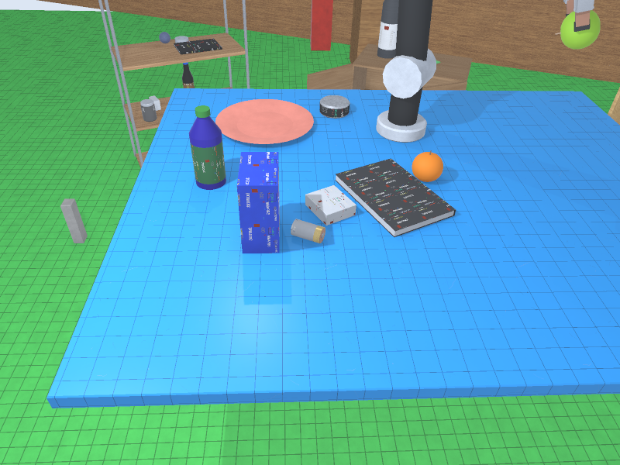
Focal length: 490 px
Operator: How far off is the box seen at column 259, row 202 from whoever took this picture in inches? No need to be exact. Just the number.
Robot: 34
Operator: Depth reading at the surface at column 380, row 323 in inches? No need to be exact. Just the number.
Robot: 32
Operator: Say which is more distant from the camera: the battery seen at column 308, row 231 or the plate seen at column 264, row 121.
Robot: plate
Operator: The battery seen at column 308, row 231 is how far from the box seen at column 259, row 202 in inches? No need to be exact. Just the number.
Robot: 5
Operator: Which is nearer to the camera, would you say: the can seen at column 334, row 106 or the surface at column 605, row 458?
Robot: can seen at column 334, row 106
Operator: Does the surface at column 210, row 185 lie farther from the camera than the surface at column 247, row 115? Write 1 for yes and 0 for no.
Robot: 0
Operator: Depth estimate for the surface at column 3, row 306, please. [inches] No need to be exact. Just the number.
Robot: 78
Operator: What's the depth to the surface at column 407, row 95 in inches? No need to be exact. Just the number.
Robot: 47
